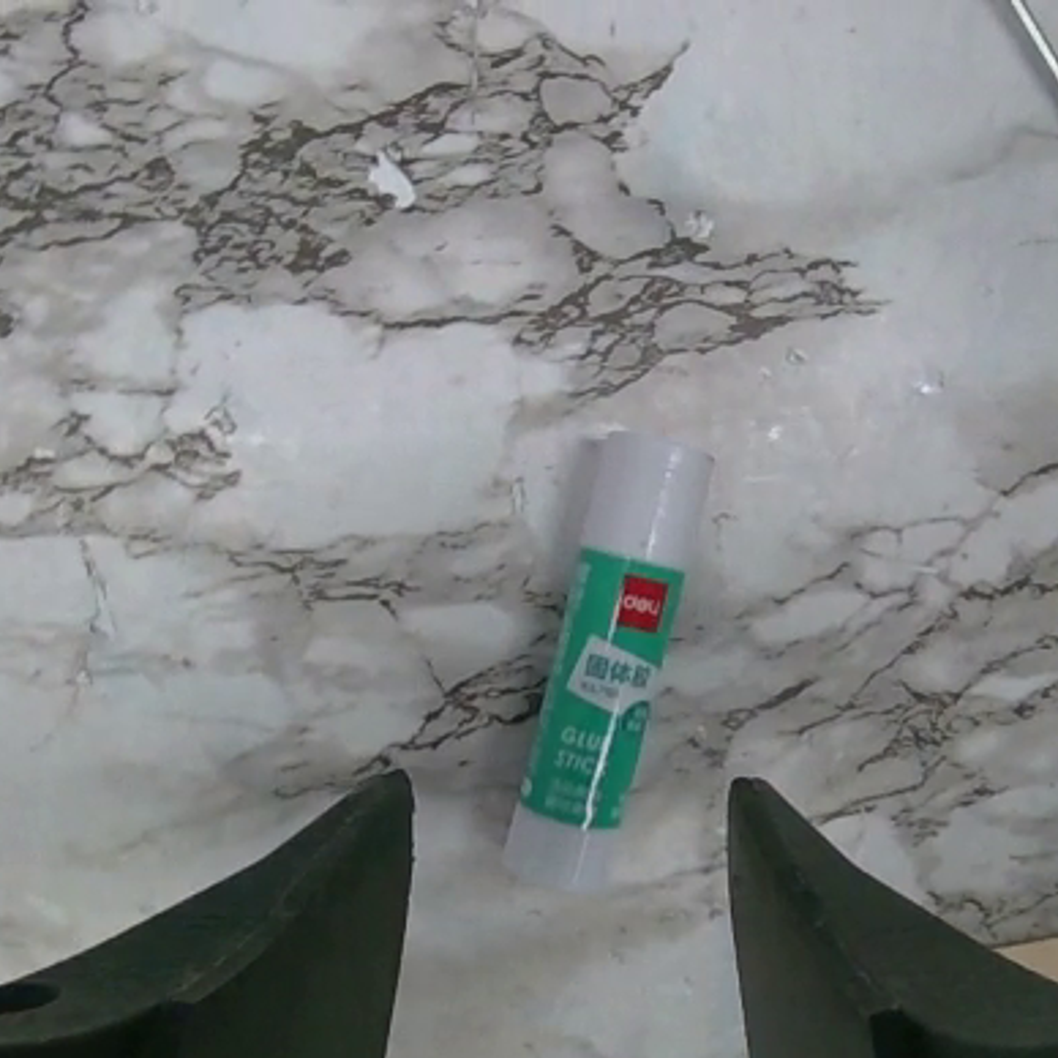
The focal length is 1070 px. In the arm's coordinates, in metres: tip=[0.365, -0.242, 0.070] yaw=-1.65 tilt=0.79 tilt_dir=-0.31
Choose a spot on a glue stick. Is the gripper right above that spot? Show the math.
Glue stick: at (647, 497)
Where the gripper would land: (521, 745)
Offset right in the picture ≈ 0.022 m
Offset up in the picture ≈ 0.044 m
Picture right, in the arm's axes = (cos(yaw), sin(yaw)) = (cos(-1.65), sin(-1.65)) = (-0.079, -0.997)
Picture up, in the arm's axes = (-sin(yaw), cos(yaw)) = (0.997, -0.079)
Move = offset right * picture right + offset up * picture up = 0.022 * (-0.079, -0.997) + 0.044 * (0.997, -0.079) = (0.042, -0.025) m
New position = tip + move = (0.365, -0.242) + (0.042, -0.025) = (0.407, -0.267) m
Length of the move = sqrt(0.042^2 + (-0.025)^2) = 0.049 m
Lined up (within 0.02 m)? 0.049 >= 0.02, so no
